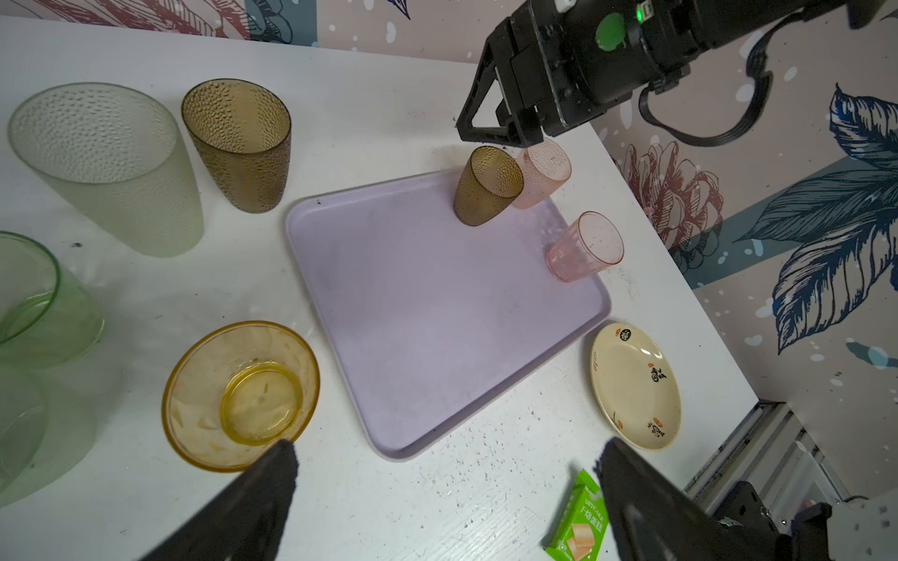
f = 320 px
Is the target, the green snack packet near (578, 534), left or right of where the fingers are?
Right
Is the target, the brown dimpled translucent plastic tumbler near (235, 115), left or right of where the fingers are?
Left
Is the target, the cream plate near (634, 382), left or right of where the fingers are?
Right
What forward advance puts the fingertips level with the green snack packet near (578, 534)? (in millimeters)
108 mm
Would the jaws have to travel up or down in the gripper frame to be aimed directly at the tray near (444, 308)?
Down
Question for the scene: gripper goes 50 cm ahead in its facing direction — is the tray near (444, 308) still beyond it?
No
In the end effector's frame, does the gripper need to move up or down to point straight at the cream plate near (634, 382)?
Down
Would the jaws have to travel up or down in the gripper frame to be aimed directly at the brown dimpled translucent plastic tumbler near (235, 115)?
Up
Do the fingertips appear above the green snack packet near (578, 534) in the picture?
Yes
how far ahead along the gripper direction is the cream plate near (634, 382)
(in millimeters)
259 mm
